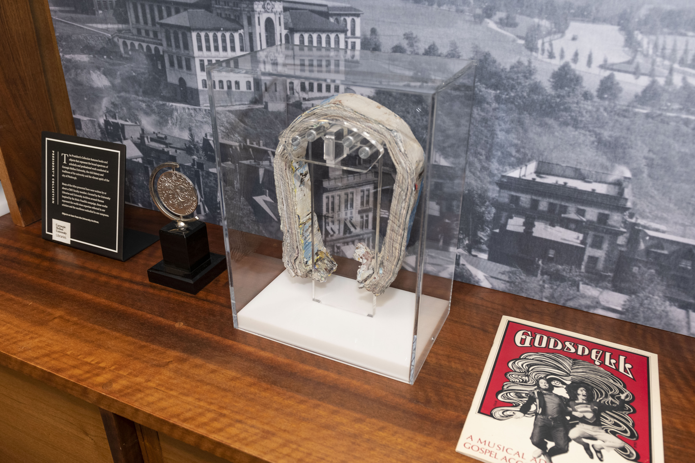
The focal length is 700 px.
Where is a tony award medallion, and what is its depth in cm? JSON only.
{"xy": [182, 235], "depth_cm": 97.9}
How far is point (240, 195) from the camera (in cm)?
90.1
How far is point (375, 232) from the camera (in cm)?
88.1
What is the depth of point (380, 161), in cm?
80.7
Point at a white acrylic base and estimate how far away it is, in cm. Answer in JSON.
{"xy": [345, 322], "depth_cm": 90.3}
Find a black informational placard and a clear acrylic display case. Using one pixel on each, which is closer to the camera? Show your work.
Black informational placard: pixel (87, 196), depth ≈ 107.5 cm
Clear acrylic display case: pixel (342, 200), depth ≈ 89.2 cm
Compare the depths: 89.2 < 107.5
Closer: clear acrylic display case
